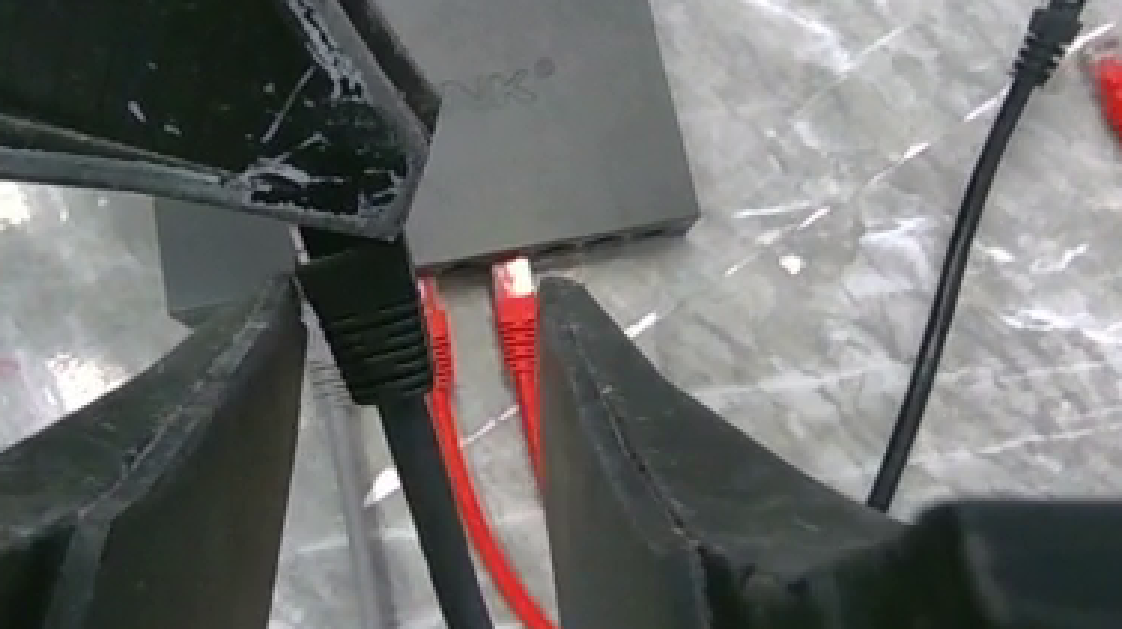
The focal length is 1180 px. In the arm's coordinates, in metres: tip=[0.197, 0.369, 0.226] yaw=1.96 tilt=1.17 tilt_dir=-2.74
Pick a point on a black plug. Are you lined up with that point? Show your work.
Black plug: at (362, 317)
Going straight down, the gripper lands at: (412, 306)
Offset right in the picture ≈ -0.005 m
Offset up in the picture ≈ -0.002 m
Picture right, in the arm's axes = (cos(yaw), sin(yaw)) = (cos(1.96), sin(1.96)) = (-0.379, 0.925)
Picture up, in the arm's axes = (-sin(yaw), cos(yaw)) = (-0.925, -0.379)
Move = offset right × picture right + offset up × picture up = -0.005 × (-0.379, 0.925) + (-0.002) × (-0.925, -0.379) = (0.004, -0.004) m
Target = tip + move = (0.197, 0.369) + (0.004, -0.004) = (0.201, 0.365) m
Length of the move = √(0.004² + (-0.004)²) = 0.006 m
Lined up (within 0.02 m)? 0.006 < 0.02, so yes
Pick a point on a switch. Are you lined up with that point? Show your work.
Switch: at (508, 76)
Going straight down, the gripper lands at: (412, 306)
Offset right in the picture ≈ 0.014 m
Offset up in the picture ≈ 0.103 m
Picture right, in the arm's axes = (cos(yaw), sin(yaw)) = (cos(1.96), sin(1.96)) = (-0.379, 0.925)
Picture up, in the arm's axes = (-sin(yaw), cos(yaw)) = (-0.925, -0.379)
Move = offset right × picture right + offset up × picture up = 0.014 × (-0.379, 0.925) + 0.103 × (-0.925, -0.379) = (-0.101, -0.026) m
Target = tip + move = (0.197, 0.369) + (-0.101, -0.026) = (0.096, 0.343) m
Length of the move = √((-0.101)² + (-0.026)²) = 0.104 m
Lined up (within 0.02 m)? 0.104 ≥ 0.02, so no
